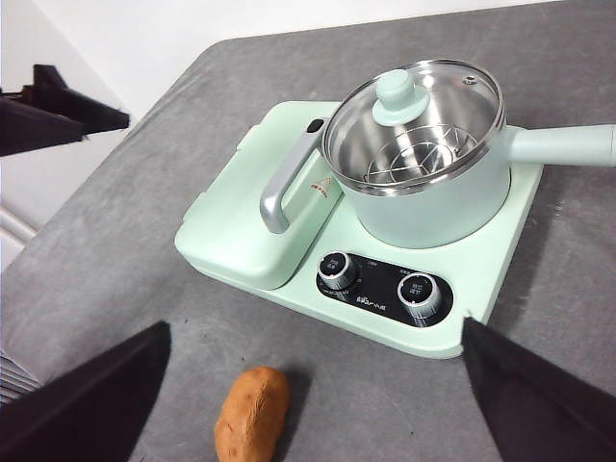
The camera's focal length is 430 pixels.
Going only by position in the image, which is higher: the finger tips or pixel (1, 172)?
pixel (1, 172)
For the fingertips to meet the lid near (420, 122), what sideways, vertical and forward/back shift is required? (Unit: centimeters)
right 9.0 centimetres; up 2.2 centimetres; forward 28.2 centimetres
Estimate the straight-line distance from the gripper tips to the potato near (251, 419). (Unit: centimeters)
29.3 centimetres
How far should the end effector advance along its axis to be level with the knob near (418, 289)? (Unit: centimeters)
21.5 centimetres
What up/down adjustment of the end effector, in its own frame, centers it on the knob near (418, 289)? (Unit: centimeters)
down 10.5 centimetres
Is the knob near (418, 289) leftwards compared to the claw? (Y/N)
N
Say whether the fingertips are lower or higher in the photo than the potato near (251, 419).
higher
